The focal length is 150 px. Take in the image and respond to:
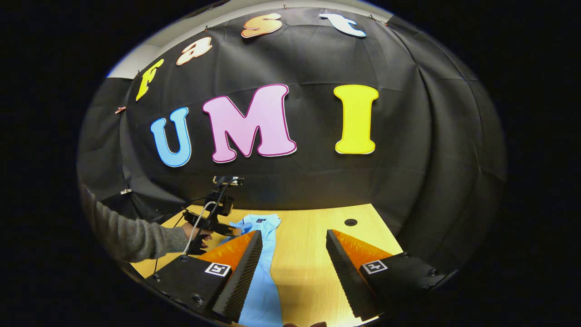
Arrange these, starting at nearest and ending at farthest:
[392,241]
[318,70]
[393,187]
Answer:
1. [392,241]
2. [318,70]
3. [393,187]

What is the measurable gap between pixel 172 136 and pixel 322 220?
844 millimetres

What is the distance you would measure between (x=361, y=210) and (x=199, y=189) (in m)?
0.836

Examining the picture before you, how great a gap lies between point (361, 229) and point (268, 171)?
1.499 feet

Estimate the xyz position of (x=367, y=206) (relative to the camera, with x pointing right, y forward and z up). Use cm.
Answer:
(37.1, 61.2, -21.6)

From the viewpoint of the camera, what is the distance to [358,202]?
631 millimetres

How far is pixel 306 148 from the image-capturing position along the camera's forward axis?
545mm

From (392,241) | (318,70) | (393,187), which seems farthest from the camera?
(393,187)

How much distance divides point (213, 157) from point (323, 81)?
1.855ft

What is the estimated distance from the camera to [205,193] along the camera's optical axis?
2.209 ft

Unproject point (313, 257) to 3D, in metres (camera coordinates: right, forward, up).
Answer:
(0.069, 0.364, -0.317)

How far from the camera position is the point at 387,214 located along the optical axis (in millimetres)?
603

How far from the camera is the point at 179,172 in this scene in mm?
623

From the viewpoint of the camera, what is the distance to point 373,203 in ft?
2.042

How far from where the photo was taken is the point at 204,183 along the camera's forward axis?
64.0cm

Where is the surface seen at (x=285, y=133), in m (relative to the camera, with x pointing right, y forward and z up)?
(-0.023, 0.523, 0.142)

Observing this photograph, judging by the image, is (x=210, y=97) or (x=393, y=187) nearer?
(x=210, y=97)

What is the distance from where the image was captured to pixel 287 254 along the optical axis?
1.294 feet

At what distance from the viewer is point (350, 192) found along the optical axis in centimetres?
61.3

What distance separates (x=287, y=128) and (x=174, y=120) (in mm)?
550

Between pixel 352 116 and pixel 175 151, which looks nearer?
pixel 352 116

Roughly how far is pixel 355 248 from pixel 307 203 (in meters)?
0.575
